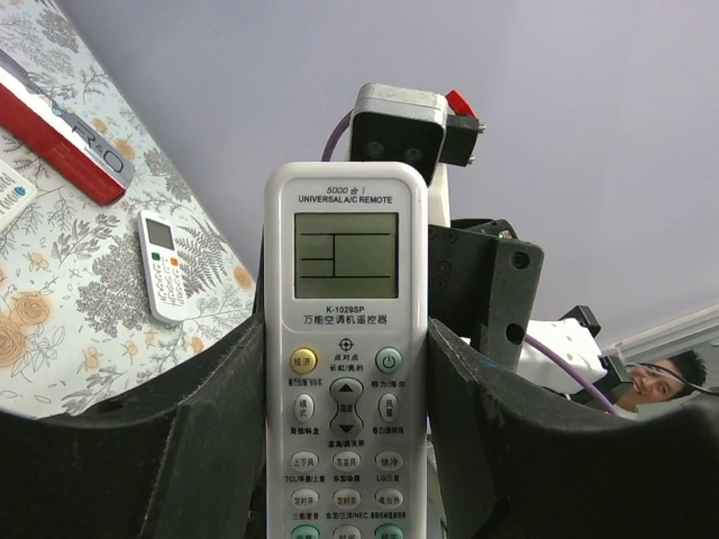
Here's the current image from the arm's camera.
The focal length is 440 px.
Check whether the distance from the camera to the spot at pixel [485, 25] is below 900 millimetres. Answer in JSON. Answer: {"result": true}
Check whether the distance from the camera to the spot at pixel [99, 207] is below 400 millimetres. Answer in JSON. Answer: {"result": false}
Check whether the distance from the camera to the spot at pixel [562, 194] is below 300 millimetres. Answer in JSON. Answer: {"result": false}
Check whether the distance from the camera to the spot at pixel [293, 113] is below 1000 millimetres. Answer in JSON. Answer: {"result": true}
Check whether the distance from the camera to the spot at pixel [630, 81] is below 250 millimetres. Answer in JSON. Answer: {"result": false}
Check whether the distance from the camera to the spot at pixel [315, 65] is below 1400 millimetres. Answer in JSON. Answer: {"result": true}
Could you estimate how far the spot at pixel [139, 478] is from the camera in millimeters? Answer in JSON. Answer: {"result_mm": 57}
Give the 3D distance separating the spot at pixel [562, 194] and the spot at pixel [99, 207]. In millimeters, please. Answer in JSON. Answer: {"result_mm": 614}
